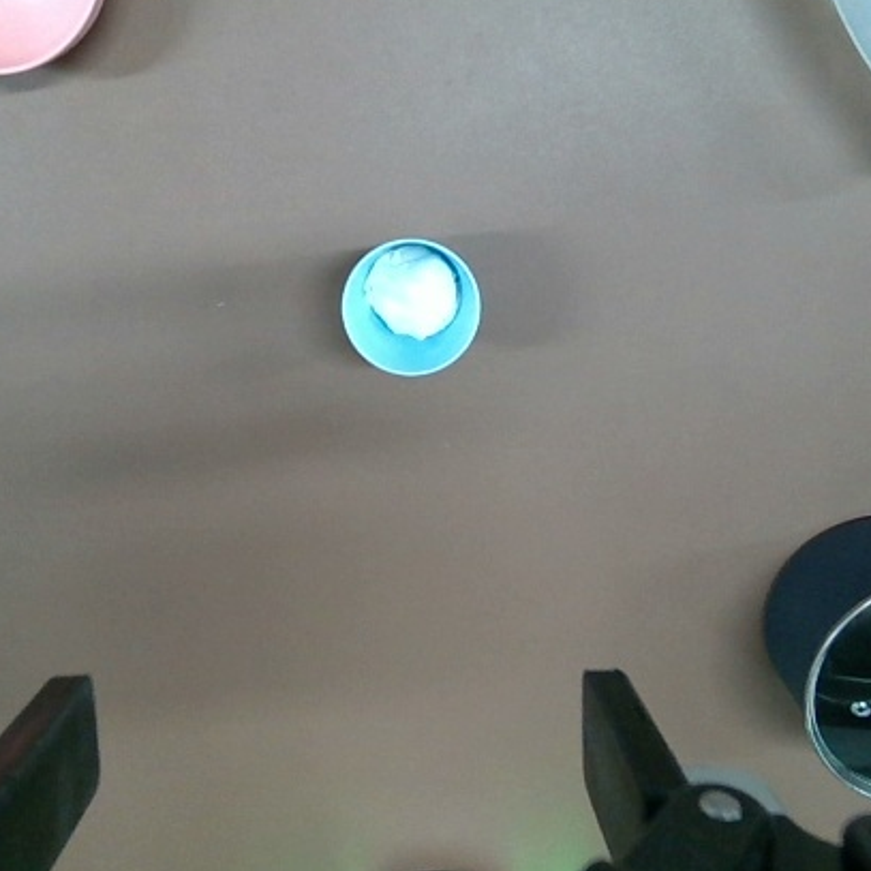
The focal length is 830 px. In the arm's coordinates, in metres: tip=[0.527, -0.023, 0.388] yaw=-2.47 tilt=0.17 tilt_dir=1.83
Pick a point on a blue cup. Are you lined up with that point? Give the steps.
Blue cup: at (403, 356)
Spot straight below the gripper: (413, 319)
Gap right in the picture ~ -0.006 m
Gap up in the picture ~ -0.022 m
Picture right, in the arm's axes = (cos(yaw), sin(yaw)) = (cos(-2.47), sin(-2.47)) = (-0.783, -0.622)
Picture up, in the arm's axes = (-sin(yaw), cos(yaw)) = (0.622, -0.783)
Move = gap right * picture right + gap up * picture up = -0.006 * (-0.783, -0.622) + (-0.022) * (0.622, -0.783) = (-0.009, 0.021) m
New position = tip + move = (0.527, -0.023) + (-0.009, 0.021) = (0.518, -0.002) m
Length of the move = sqrt((-0.009)**2 + 0.021**2) = 0.023 m
Lined up (within 0.02 m)? 0.023 >= 0.02, so no
